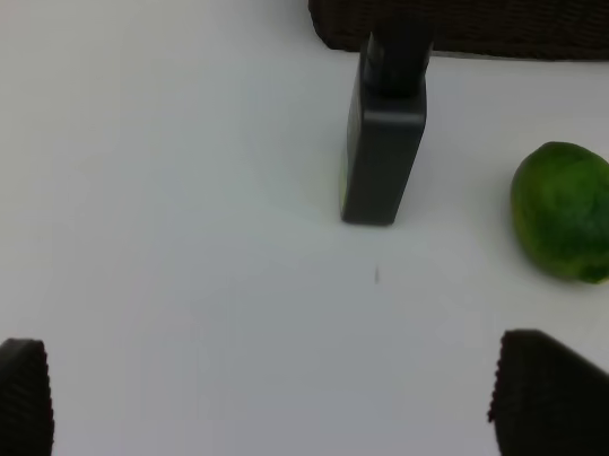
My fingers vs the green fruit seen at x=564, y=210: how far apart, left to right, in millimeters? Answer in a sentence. Seen from the wrist camera, the green fruit seen at x=564, y=210 is offset from the fingertips by 170 mm to the right.
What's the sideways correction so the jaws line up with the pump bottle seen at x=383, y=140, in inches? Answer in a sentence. In the left-right direction, the pump bottle seen at x=383, y=140 is displaced from the claw by 2.6 in to the right.
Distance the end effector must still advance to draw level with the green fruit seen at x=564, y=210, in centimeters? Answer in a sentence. The remaining forward travel before the fingers are even with the green fruit seen at x=564, y=210 is 24.3 cm.
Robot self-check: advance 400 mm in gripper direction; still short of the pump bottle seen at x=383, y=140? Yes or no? no
